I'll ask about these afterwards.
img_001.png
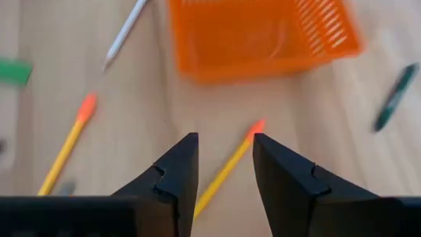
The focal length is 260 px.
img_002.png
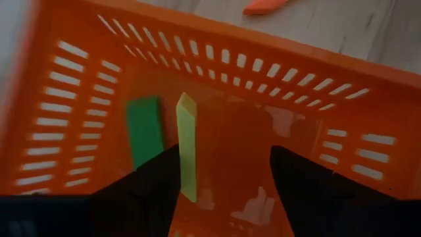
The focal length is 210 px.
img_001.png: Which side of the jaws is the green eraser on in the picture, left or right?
left
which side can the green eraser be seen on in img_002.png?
left
